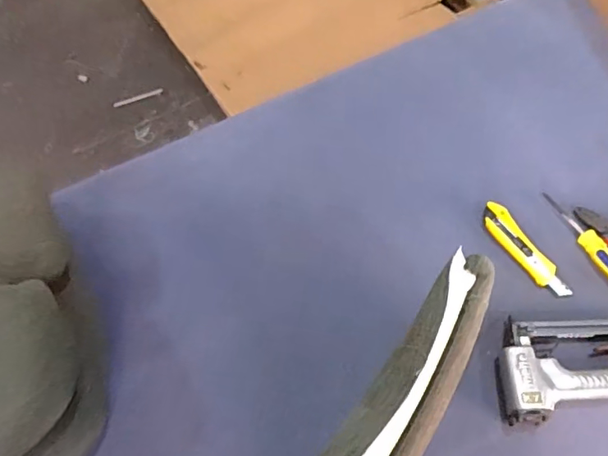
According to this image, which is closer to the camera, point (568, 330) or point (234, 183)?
point (568, 330)

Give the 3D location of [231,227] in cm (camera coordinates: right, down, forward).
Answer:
(-11.5, 0.1, 84.8)

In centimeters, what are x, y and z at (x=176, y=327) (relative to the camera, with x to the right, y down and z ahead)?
(-17.9, 14.1, 73.3)

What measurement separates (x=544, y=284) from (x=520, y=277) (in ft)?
0.11

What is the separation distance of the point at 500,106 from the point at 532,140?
8.7 cm

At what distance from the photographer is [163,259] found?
803mm

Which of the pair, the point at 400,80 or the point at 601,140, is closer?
the point at 601,140

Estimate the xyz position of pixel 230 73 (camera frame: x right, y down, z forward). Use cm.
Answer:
(-23.5, -49.3, 175.0)

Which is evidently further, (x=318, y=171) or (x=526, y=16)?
(x=526, y=16)

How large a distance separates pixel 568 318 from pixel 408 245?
0.24 m

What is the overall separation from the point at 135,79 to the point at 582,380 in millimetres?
1871

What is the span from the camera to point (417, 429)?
0.44 meters

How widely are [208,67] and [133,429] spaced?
1.39m

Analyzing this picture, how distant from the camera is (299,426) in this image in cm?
65.4

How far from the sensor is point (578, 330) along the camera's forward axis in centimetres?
64.4

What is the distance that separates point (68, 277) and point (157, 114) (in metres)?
1.30

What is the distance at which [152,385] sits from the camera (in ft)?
2.21

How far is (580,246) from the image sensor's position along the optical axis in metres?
0.70

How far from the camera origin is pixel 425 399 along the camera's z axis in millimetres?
452

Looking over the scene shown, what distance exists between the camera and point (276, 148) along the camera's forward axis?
2.927 feet

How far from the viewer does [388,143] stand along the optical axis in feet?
2.88

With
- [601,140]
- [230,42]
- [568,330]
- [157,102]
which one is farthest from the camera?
[157,102]

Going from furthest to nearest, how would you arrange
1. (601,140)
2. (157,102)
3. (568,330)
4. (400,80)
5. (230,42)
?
(157,102) → (230,42) → (400,80) → (601,140) → (568,330)
